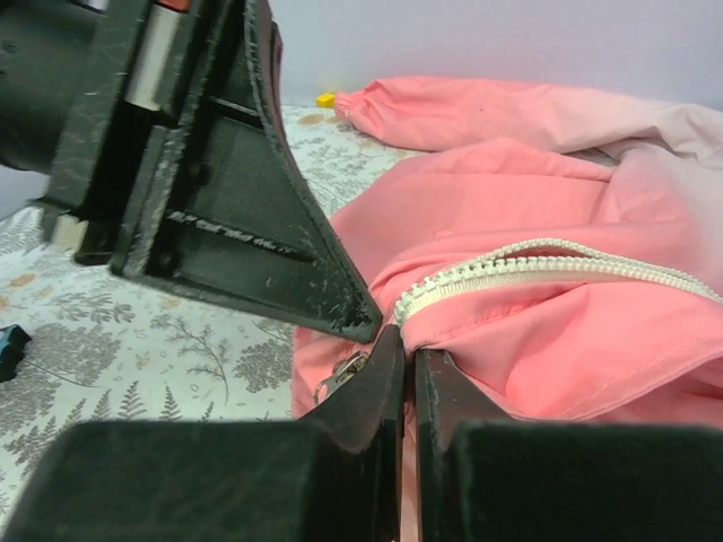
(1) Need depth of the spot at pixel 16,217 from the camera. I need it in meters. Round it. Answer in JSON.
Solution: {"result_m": 0.64}
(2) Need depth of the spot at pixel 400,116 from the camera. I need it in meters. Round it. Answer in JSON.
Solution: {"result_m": 0.60}
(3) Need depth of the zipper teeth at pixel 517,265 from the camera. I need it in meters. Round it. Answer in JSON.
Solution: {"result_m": 0.12}
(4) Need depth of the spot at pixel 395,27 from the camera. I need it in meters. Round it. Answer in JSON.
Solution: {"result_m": 0.64}
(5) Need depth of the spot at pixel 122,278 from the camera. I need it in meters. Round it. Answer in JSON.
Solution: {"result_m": 0.15}
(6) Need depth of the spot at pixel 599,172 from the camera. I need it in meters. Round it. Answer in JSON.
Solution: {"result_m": 0.41}
